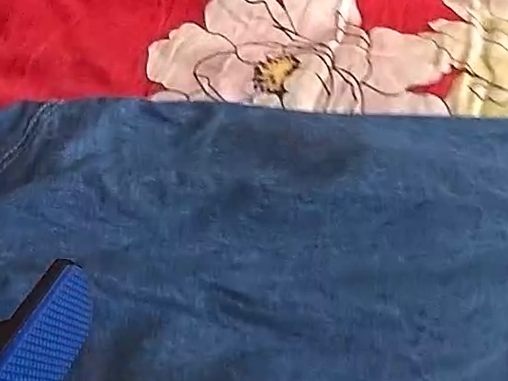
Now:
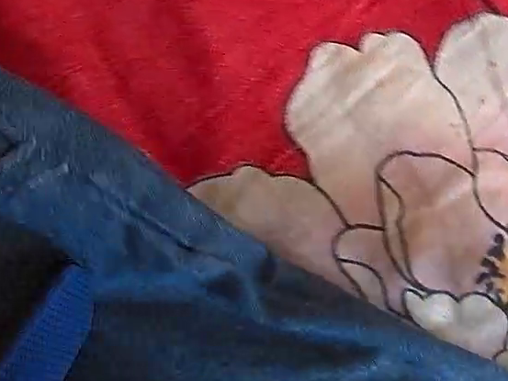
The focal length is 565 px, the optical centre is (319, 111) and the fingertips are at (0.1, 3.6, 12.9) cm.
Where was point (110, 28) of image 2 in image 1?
[59, 86]
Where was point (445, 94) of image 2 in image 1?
[214, 35]
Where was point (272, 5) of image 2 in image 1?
[123, 41]
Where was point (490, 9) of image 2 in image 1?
out of view
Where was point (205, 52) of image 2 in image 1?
[103, 71]
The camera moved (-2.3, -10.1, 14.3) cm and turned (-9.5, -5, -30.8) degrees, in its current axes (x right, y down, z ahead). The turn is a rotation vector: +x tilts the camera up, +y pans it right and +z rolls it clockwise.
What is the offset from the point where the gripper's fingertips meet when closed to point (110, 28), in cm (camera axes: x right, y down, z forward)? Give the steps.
In image 1: (59, 86)
Lens distortion: too large to triangulate
Depth by eye ≈ 13.8 cm
Right of the camera ≈ -5.4 cm
Down from the camera ≈ -2.1 cm
From the fingertips = (right, down, depth) − fingertips = (-5.4, -2.1, 13.8) − (0.1, 3.6, 12.9) = (-5.5, -5.7, 0.9) cm
Between the fingers? no
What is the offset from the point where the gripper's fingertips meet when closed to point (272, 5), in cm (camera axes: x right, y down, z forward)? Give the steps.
In image 1: (123, 41)
Lens distortion: too large to triangulate
Depth by eye ≈ 14.6 cm
Right of the camera = (x − centre x) × depth ÷ focal length = (272 − 319) × 14.6 ÷ 565 = -1.2 cm
Down from the camera = (y − centre y) × depth ÷ focal length = (5 − 111) × 14.6 ÷ 565 = -2.7 cm
From the fingertips = (right, down, depth) − fingertips = (-1.2, -2.7, 14.6) − (0.1, 3.6, 12.9) = (-1.3, -6.3, 1.7) cm
Between the fingers? no
